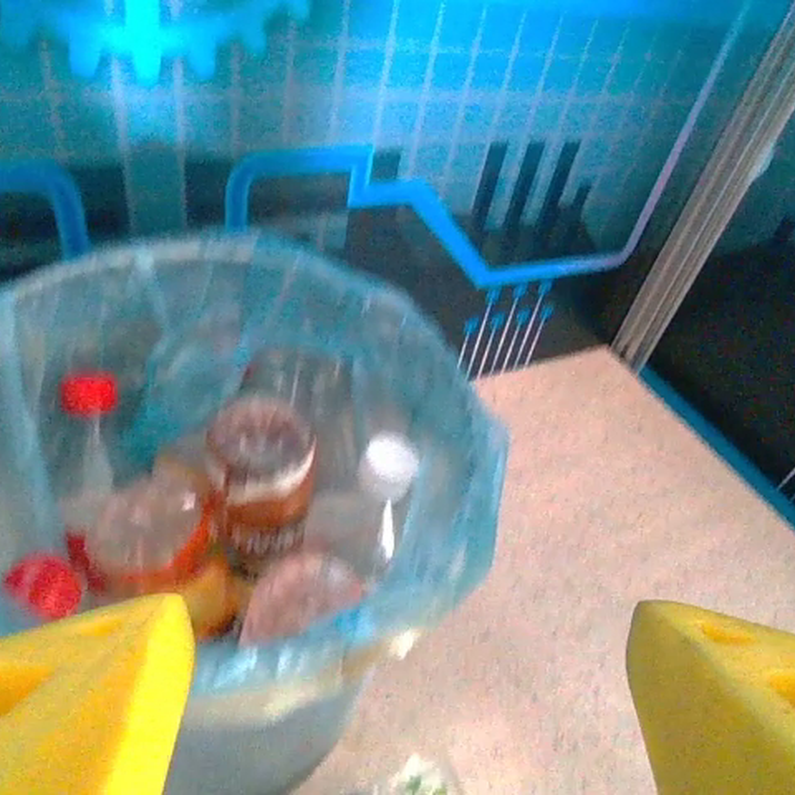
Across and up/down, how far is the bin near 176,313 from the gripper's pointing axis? Left: 5.6 in / down: 2.3 in
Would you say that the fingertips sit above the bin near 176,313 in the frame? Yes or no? No
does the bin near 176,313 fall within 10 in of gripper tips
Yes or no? No
